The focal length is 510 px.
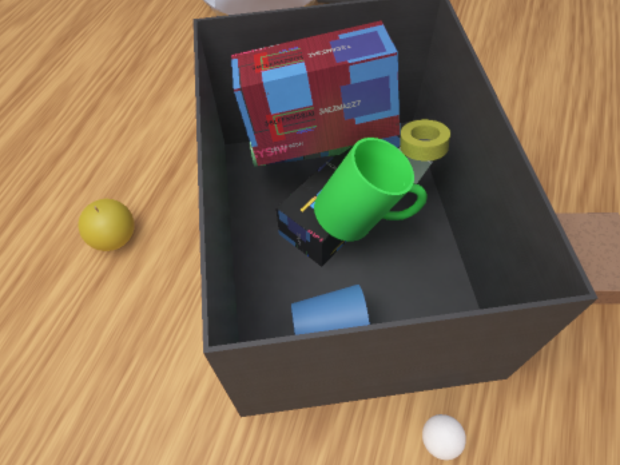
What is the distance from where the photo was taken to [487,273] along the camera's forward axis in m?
0.583

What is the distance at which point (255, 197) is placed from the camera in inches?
27.99

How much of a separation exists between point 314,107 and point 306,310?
217 millimetres

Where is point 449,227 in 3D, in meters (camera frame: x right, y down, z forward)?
(0.186, -0.007, 0.681)

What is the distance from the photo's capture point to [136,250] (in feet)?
2.203

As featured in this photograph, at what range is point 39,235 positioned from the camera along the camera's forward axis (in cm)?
68.5

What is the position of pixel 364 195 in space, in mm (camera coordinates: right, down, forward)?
(55, -38, 518)

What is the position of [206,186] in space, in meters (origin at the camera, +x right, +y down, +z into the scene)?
(-0.099, -0.044, 0.479)

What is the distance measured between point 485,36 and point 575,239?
1.438 feet

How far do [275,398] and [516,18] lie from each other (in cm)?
79.6

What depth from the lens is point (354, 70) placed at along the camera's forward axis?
501mm

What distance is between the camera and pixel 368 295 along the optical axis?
2.070ft

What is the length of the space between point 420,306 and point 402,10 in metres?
0.360

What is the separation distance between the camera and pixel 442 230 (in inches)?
26.73

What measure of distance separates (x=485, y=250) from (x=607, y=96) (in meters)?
0.426

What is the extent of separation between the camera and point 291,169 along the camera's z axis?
0.736 m

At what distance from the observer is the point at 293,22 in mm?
598
